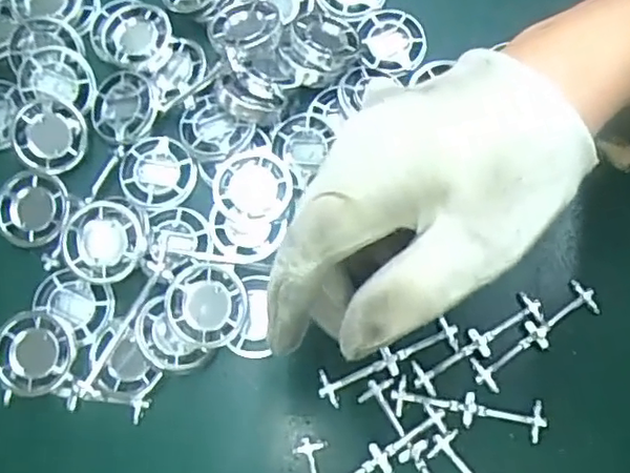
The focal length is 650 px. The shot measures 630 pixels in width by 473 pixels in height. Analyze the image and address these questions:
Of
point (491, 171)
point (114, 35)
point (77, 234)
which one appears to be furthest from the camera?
point (114, 35)

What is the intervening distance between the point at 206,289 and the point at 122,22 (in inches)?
6.26

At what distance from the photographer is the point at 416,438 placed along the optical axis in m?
0.302

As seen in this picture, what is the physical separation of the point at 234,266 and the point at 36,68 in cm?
15.1

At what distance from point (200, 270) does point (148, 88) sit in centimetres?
10.6

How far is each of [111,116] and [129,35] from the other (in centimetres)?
4.6

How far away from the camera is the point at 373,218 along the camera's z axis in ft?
0.713

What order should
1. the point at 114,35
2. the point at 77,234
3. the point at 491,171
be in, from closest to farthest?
the point at 491,171
the point at 77,234
the point at 114,35

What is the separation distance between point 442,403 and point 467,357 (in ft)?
0.081

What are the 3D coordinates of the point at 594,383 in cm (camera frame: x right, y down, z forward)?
(13.3, 7.0, 30.9)

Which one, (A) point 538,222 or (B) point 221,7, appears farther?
(B) point 221,7

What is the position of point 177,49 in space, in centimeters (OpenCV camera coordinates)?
(-7.4, -10.1, 35.1)

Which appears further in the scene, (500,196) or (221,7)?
(221,7)

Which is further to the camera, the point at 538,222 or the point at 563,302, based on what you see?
the point at 563,302

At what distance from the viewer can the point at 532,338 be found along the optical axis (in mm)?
314

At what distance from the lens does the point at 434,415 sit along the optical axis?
30.4 cm

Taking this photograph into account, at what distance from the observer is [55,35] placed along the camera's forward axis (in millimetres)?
343

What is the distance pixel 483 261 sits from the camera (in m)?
0.220

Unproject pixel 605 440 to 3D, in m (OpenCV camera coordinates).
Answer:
(0.136, 0.095, 0.303)

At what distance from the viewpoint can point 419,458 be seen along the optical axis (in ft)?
0.983

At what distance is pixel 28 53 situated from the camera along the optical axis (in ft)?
1.119

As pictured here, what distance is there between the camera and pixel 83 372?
0.309 metres

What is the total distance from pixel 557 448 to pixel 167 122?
0.252 meters
